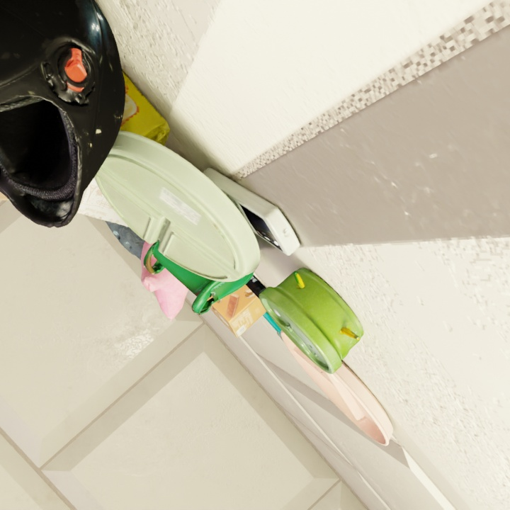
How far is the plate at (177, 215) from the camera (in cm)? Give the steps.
Endpoints: (106, 157), (256, 268)
Actual size ≈ 21.0 cm
Size in pixels = √((256 - 106)² + (268 - 157)²) = 187 px
Focal length ≈ 650 px
Distance = focal length · actual size / size in pixels = 650 · 21.0 / 187 = 73.0 cm
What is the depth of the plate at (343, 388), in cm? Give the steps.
Endpoints: (283, 332), (391, 439)
Actual size ≈ 23.4 cm
Size in pixels = √((391 - 283)² + (439 - 332)²) = 152 px
Distance = focal length · actual size / size in pixels = 650 · 23.4 / 152 = 100.1 cm
